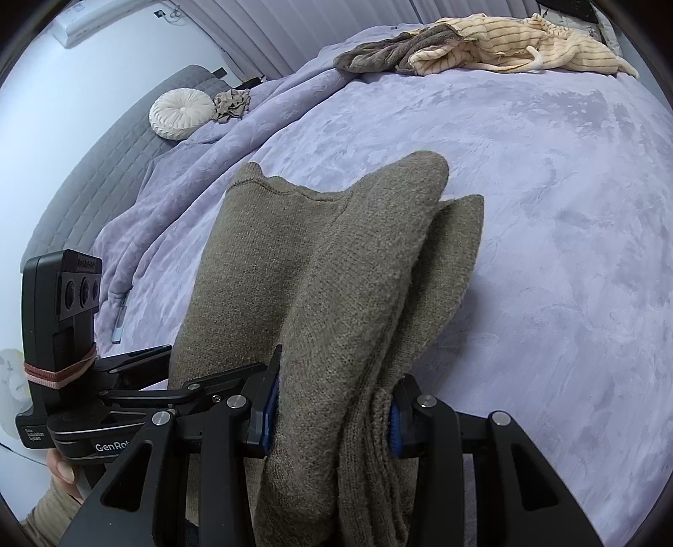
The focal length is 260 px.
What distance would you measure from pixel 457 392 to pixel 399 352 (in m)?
0.083

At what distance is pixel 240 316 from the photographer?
14.4 centimetres

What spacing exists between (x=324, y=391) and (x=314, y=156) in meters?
0.393

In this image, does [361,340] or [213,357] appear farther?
[213,357]

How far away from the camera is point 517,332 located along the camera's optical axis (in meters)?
0.137

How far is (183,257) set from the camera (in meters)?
0.451

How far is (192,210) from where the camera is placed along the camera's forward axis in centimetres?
51.9

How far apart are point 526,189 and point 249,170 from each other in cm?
26.2

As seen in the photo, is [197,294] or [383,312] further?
[197,294]

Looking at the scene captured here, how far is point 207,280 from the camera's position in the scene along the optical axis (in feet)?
0.502

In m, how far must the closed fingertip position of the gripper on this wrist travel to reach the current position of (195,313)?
0.088

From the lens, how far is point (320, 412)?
0.073 m

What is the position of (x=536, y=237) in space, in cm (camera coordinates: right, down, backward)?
(17.1, -4.2, -16.0)

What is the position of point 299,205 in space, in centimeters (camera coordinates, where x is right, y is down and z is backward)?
(-2.3, -6.3, -19.1)

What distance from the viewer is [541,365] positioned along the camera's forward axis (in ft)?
0.390

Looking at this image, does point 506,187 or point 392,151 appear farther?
point 392,151

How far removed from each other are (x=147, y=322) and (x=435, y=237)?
51.9 centimetres

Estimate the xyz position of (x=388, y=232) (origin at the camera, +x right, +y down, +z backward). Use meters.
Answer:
(0.021, -0.020, -0.090)

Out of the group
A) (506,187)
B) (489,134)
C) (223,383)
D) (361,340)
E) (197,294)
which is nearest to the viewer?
(361,340)

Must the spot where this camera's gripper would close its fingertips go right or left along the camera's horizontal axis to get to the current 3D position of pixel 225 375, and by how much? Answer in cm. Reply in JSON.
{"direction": "left", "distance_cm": 5.7}

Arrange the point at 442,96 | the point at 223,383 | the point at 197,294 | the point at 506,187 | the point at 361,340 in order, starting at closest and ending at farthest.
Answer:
the point at 361,340, the point at 223,383, the point at 197,294, the point at 506,187, the point at 442,96

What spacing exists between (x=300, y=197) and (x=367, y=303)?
0.139m

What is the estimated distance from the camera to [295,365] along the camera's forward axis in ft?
0.285

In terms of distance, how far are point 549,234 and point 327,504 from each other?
0.236 metres

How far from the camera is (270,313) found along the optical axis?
0.150 m

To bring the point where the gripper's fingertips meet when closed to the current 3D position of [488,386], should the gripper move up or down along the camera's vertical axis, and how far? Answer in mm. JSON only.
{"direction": "down", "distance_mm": 26}

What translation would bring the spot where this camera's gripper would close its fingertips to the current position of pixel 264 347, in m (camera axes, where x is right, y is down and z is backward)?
(-0.039, -0.001, -0.018)
